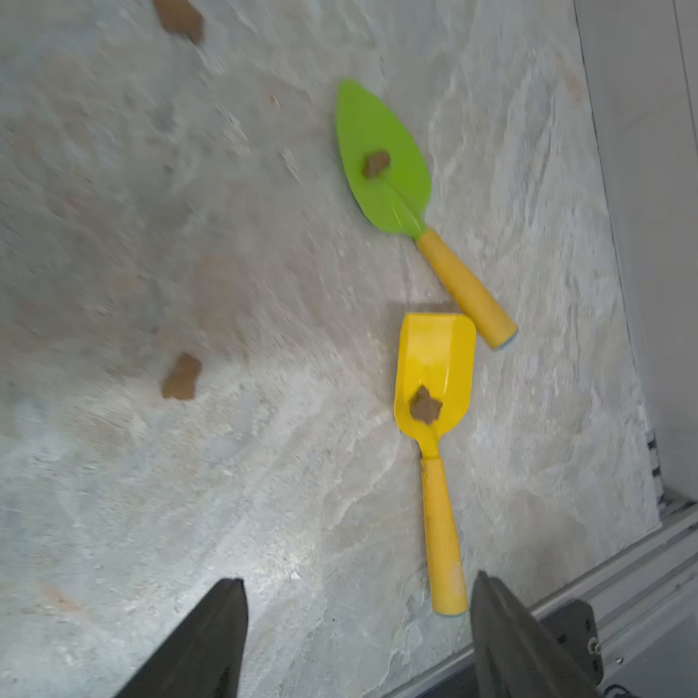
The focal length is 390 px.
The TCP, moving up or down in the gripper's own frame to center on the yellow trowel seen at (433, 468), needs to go 10 centimeters down.
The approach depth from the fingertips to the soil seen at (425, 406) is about 18 centimeters.
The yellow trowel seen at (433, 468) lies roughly 20 centimeters from the fingertips.
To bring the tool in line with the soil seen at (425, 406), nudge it right.
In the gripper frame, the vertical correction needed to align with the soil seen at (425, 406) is 6 centimeters down.
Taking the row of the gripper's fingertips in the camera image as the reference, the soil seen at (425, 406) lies above it.
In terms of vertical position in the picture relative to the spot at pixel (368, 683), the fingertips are further up.
